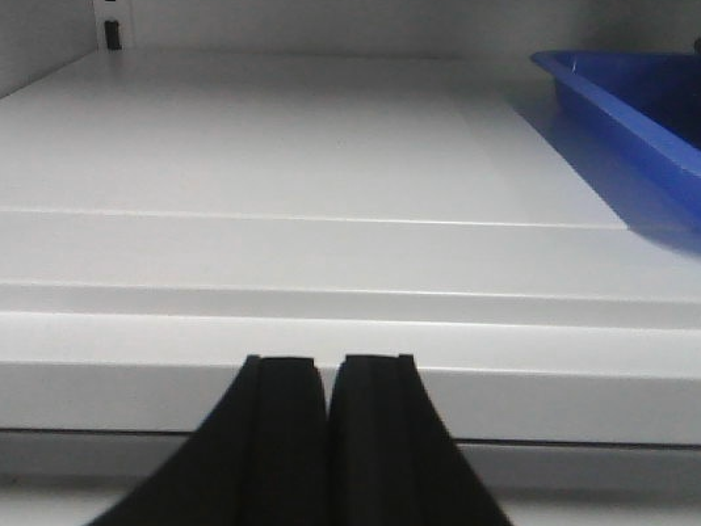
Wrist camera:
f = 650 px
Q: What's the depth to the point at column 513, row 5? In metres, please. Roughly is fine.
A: 0.58 m.
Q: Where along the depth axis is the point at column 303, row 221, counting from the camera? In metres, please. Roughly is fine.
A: 0.25 m.
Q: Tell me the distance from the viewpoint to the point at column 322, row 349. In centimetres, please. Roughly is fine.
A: 19 cm.
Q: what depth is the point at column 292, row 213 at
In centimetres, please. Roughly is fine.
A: 26 cm.
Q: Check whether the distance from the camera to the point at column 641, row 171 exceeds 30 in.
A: No.
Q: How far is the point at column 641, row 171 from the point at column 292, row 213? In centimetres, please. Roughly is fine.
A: 16 cm.
